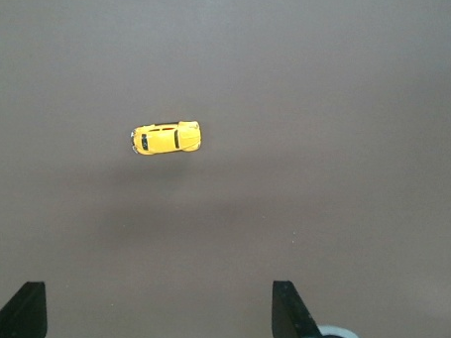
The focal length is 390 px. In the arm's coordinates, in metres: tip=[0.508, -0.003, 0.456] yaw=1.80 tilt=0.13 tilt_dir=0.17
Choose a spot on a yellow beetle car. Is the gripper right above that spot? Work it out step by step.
Yellow beetle car: pixel (160, 138)
Spot straight below the gripper: (180, 118)
Error right in the picture ≈ -0.032 m
Error up in the picture ≈ -0.025 m
Picture right, in the arm's axes = (cos(yaw), sin(yaw)) = (cos(1.80), sin(1.80)) = (-0.227, 0.974)
Picture up, in the arm's axes = (-sin(yaw), cos(yaw)) = (-0.974, -0.227)
Move = error right × picture right + error up × picture up = -0.032 × (-0.227, 0.974) + (-0.025) × (-0.974, -0.227) = (0.032, -0.025) m
Goal = tip + move = (0.508, -0.003) + (0.032, -0.025) = (0.540, -0.028) m
Length of the move = √(0.032² + (-0.025)²) = 0.041 m
Lined up (within 0.02 m)? 0.041 ≥ 0.02, so no
